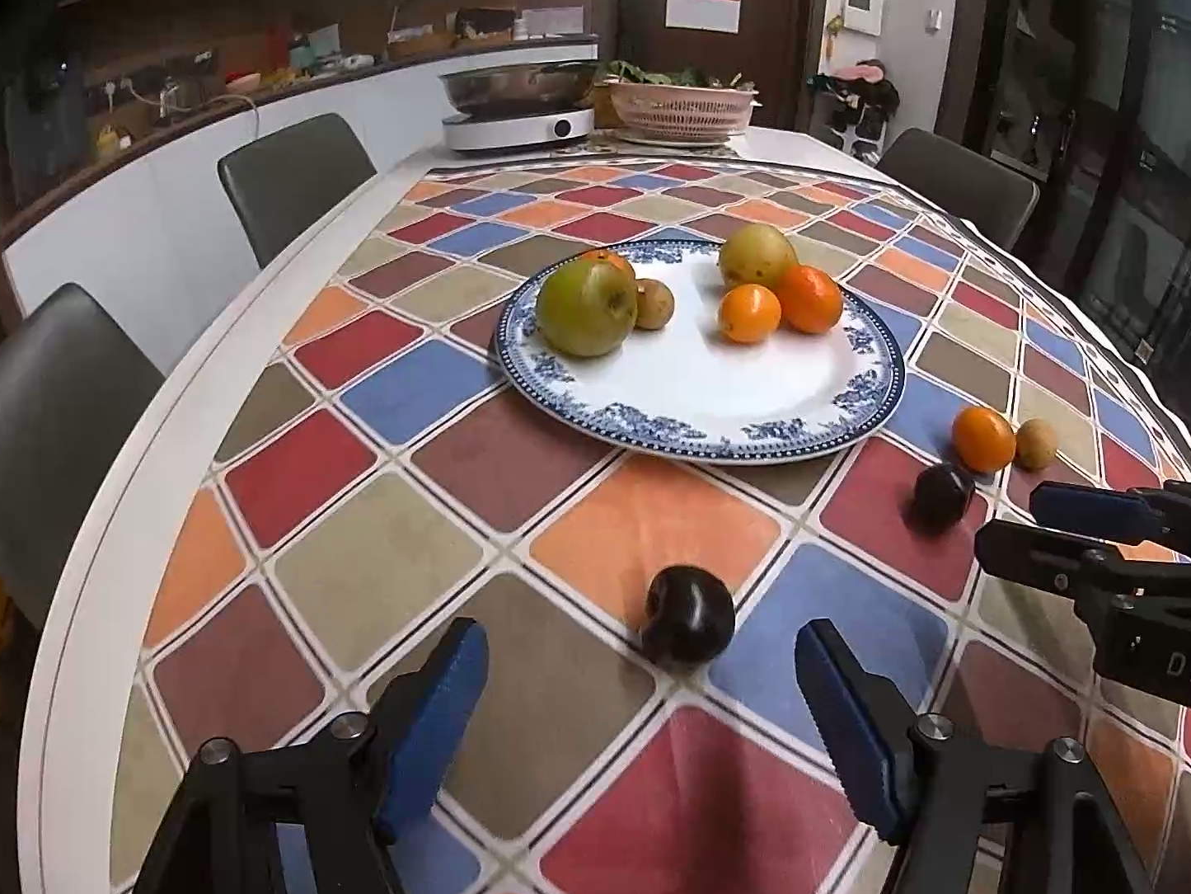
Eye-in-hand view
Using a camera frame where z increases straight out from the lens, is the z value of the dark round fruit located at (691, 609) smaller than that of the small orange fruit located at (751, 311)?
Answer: Yes.
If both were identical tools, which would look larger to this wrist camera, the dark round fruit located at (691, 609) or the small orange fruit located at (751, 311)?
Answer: The dark round fruit.
